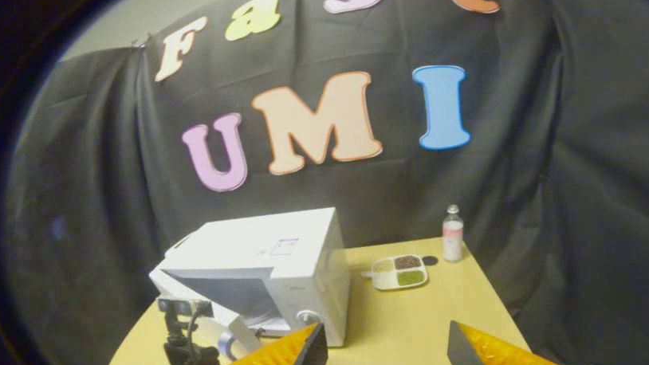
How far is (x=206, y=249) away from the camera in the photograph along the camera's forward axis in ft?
1.789

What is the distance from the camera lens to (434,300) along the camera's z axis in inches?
19.94

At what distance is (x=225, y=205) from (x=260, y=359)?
33.52 inches

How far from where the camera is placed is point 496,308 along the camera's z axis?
1.345ft

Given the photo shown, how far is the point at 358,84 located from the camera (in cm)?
70.8

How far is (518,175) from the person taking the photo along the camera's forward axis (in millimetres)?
662

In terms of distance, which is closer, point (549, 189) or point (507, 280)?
point (549, 189)

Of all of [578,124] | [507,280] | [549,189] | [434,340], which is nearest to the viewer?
[434,340]

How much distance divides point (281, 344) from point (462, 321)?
0.504 metres

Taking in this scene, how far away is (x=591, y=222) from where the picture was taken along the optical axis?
1.365ft

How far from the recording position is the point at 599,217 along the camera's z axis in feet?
1.263

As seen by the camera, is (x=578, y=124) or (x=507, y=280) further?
(x=507, y=280)

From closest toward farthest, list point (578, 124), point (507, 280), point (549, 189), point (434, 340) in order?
point (434, 340)
point (578, 124)
point (549, 189)
point (507, 280)

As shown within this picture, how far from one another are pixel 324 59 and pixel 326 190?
478mm

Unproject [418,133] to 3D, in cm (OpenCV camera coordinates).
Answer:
(27.4, -17.5, 71.8)

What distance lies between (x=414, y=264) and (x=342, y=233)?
28.3cm

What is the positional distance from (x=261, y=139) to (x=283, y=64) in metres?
0.280

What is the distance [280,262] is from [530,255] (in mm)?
885

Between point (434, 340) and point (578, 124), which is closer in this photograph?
point (434, 340)

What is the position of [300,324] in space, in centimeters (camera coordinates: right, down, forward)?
(-6.2, 30.7, 42.6)

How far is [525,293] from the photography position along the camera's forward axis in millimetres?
685

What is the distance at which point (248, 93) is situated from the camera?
774mm

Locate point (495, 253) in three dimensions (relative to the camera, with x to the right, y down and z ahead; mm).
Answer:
(635, 288, 761)
